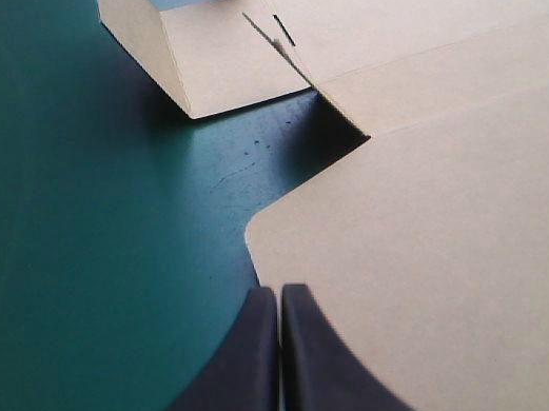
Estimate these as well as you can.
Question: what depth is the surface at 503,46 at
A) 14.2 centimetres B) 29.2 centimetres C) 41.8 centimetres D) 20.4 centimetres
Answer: C

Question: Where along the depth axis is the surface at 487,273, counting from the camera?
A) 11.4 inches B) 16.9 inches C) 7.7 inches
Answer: A

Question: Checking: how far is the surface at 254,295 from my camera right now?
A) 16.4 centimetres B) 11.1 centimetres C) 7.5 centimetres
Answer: B

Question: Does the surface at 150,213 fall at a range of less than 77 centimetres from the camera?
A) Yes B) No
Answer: A

